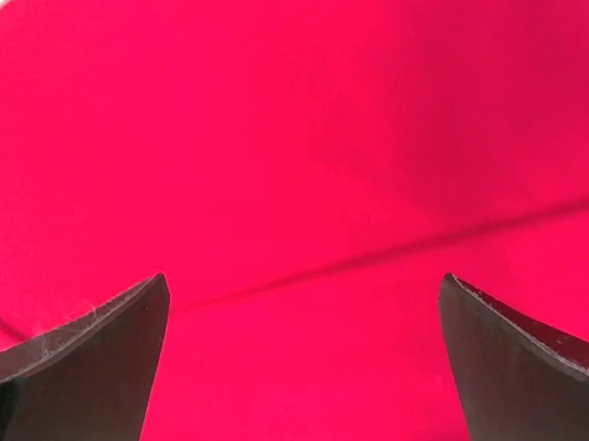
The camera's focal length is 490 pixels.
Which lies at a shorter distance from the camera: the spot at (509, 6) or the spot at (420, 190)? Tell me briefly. The spot at (509, 6) is closer.
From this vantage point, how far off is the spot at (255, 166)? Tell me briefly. It's about 10.5 inches away.
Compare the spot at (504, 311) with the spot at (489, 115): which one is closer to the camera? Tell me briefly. That's the spot at (504, 311).
